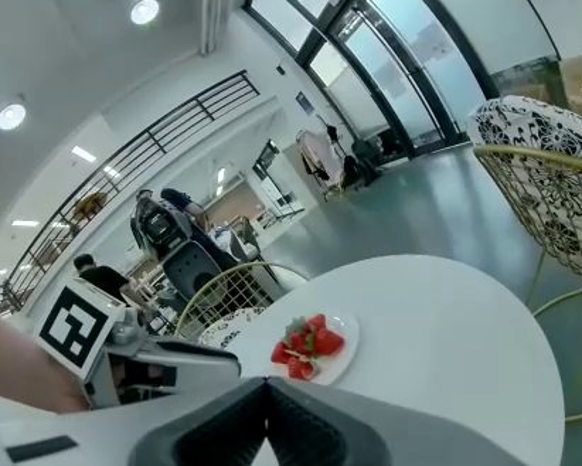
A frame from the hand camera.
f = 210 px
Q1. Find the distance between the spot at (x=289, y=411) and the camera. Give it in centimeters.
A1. 6.5 centimeters

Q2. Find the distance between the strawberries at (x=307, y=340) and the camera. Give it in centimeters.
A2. 23.9 centimeters

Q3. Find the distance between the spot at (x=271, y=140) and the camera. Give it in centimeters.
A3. 494.9 centimeters

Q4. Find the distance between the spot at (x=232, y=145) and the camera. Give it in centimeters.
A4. 435.2 centimeters

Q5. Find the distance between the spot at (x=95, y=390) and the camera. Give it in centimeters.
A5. 9.2 centimeters

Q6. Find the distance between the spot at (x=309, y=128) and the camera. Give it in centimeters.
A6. 399.1 centimeters

